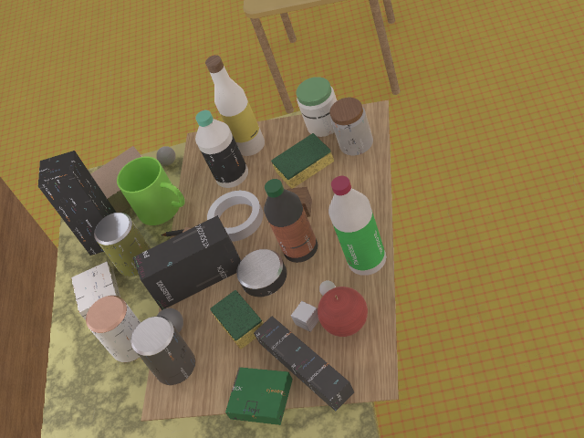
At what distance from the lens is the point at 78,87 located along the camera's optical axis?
3.56 m

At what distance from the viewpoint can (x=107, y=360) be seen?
5.138 ft

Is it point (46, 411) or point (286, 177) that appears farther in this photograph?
point (286, 177)

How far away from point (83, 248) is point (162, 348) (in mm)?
424

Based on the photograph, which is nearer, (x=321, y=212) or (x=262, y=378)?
(x=262, y=378)

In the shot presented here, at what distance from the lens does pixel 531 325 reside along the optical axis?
237.0 centimetres

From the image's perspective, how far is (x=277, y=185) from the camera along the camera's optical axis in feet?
4.81

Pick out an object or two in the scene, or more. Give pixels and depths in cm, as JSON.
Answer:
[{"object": "box", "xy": [188, 263], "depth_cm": 154.1}, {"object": "bottle", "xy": [289, 223], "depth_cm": 149.8}]

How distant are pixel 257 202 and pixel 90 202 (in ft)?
1.01

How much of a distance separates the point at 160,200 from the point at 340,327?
0.48 metres

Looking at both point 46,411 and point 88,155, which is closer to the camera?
point 46,411

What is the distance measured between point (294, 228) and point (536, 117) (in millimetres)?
1553

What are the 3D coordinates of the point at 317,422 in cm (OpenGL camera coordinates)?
(3.9, -31.8, -138.2)

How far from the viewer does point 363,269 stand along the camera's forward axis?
151.4cm

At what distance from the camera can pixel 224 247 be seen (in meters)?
1.55

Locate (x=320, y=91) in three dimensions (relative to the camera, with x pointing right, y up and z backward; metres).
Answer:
(0.055, 0.243, -1.691)

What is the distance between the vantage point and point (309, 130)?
1756 mm

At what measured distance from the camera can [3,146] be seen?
3.46m
